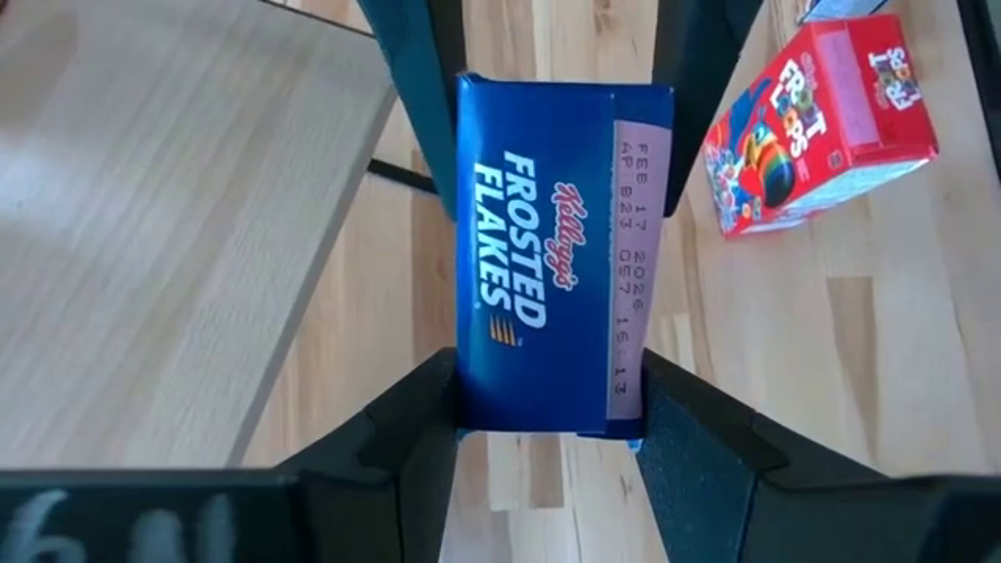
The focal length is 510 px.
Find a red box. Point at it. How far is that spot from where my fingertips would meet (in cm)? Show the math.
Where the fingertips would meet: at (551, 374), depth ≈ 11.0 cm
Red box: at (825, 132), depth ≈ 22.8 cm
Forward = object depth - fingertip depth = 22.8 - 11.0 = 11.8 cm
Right of the fingertips ≈ 13.6 cm
Down from the fingertips ≈ -8.9 cm
Straight-line distance = sqrt(forward^2 + right^2 + down^2) = sqrt(11.8^2 + 13.6^2 + (-8.9)^2) = 20.1 cm
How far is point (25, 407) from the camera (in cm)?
16.5
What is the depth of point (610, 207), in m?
0.09
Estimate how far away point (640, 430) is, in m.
0.09
